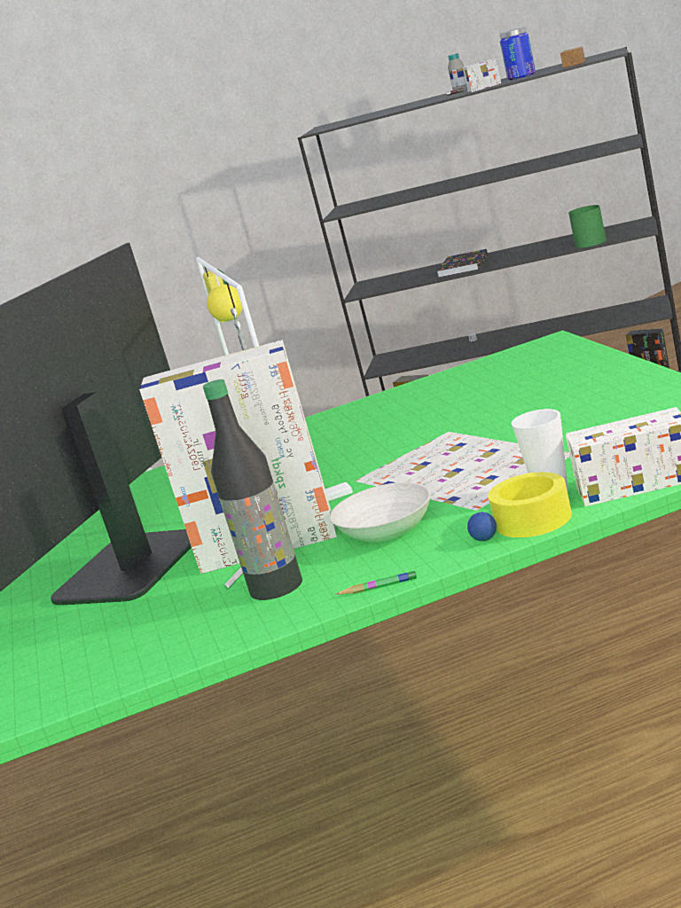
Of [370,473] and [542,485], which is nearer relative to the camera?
[542,485]

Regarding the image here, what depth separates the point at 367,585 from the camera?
1.559 metres

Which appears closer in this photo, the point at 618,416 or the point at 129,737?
the point at 618,416

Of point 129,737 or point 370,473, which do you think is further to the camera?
point 129,737

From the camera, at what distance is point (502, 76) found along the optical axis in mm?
4601

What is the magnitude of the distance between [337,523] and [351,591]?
5.98 inches

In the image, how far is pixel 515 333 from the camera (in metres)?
3.463

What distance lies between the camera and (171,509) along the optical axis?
2055 millimetres

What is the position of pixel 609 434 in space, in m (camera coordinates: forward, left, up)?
(1.618, -0.364, 0.026)

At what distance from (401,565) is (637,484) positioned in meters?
0.338

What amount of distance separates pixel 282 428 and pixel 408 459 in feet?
1.142

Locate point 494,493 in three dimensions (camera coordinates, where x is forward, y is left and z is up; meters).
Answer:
(1.632, -0.210, -0.054)

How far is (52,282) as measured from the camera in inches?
68.77

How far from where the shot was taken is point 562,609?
2.863 m

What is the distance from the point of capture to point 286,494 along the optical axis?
1.728 m

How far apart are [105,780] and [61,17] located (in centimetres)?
228.9

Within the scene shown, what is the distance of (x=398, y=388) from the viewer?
7.783ft
